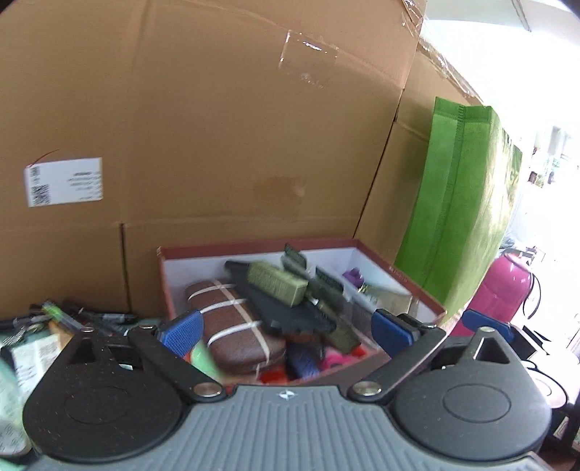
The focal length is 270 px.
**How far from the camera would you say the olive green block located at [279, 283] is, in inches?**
About 9.5 in

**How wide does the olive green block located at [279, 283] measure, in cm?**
About 2.8 cm

